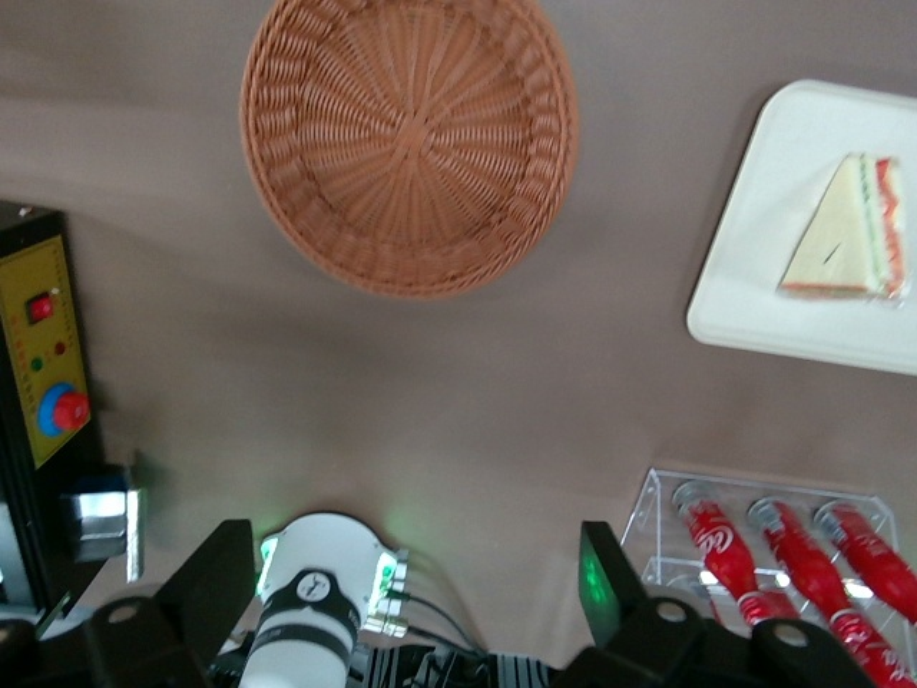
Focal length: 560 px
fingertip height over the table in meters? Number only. 0.448
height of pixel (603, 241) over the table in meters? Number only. 0.000
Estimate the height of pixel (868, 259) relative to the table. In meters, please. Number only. 0.088
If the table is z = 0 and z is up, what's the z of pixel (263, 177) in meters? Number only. 0.054
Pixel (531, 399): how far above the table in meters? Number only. 0.000
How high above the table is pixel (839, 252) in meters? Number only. 0.057
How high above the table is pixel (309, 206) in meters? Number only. 0.026
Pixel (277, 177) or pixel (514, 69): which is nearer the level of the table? pixel (514, 69)
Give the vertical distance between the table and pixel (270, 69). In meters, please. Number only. 0.046
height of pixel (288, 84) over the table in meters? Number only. 0.027
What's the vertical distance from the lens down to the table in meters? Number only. 0.569
